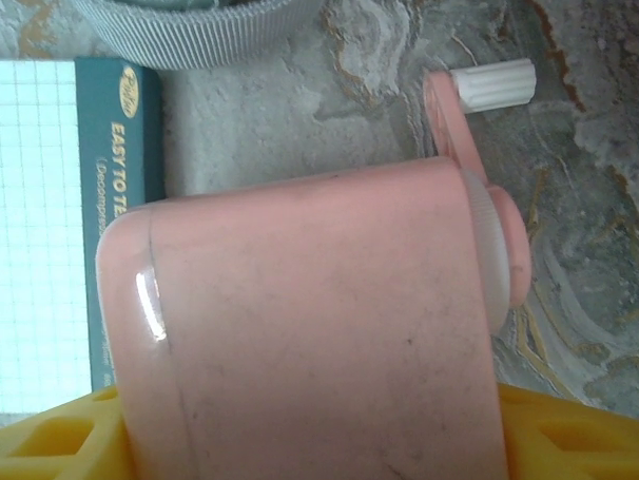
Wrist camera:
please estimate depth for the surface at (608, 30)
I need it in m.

0.109 m

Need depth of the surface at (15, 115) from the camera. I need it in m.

0.105 m

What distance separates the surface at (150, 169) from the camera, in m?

0.106 m

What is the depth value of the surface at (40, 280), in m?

0.109 m

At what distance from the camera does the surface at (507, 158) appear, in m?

0.113 m

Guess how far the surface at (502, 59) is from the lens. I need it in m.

0.110 m

